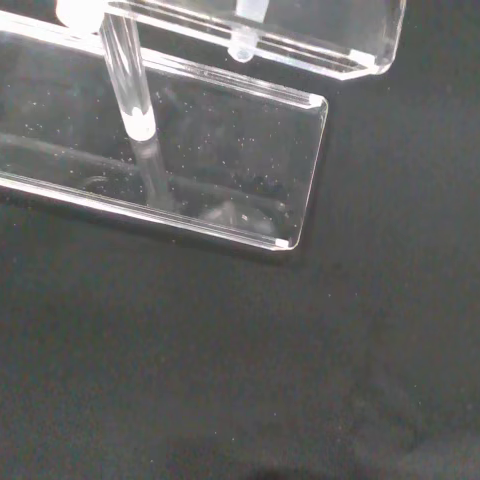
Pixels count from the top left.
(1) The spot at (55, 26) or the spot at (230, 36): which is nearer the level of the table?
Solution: The spot at (55, 26)
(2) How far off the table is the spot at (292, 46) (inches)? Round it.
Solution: 7in
